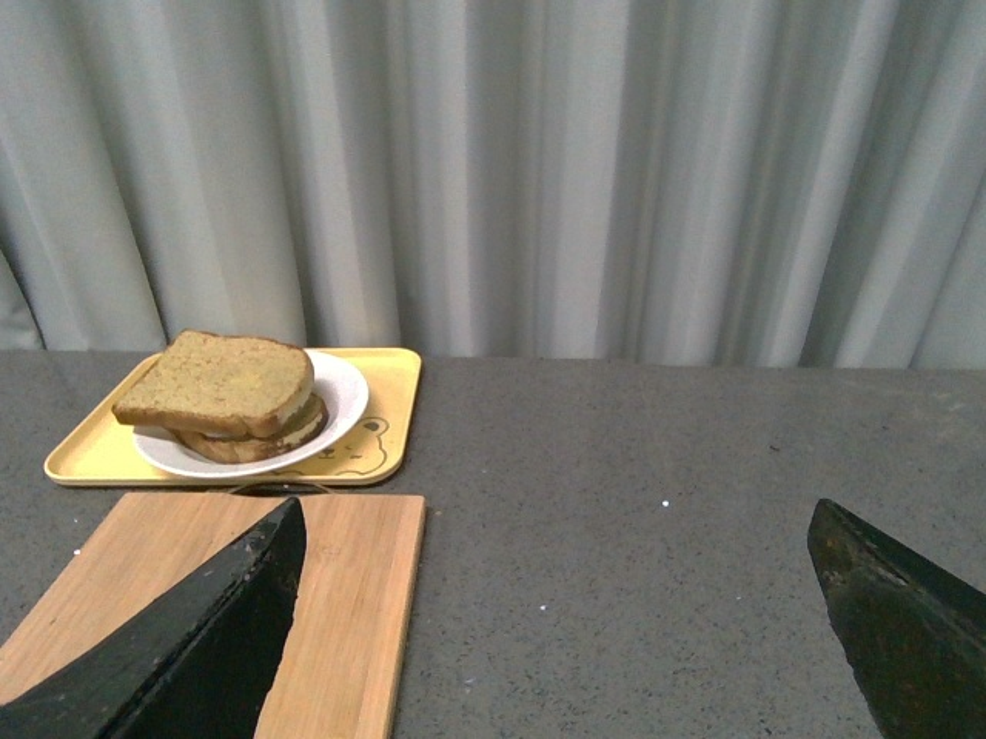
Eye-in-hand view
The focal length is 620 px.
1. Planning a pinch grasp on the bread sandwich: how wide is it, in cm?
15.7 cm
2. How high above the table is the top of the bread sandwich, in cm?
8.8 cm
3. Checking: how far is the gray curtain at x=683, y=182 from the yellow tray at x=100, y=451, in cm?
62.8 cm
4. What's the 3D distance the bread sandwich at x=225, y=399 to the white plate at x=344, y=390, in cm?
12.5 cm
